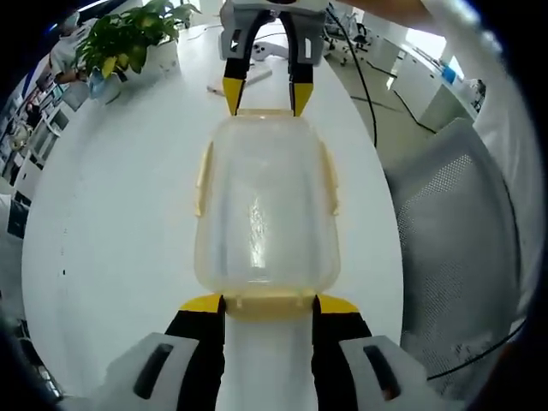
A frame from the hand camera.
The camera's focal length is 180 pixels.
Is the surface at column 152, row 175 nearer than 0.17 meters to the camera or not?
No

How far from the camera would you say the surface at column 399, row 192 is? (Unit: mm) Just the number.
236

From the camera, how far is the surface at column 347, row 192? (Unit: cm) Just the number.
23.1

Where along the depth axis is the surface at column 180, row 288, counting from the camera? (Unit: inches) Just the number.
7.0

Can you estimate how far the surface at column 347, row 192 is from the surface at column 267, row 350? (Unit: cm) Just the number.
22.1

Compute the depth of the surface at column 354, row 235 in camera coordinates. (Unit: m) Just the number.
0.210

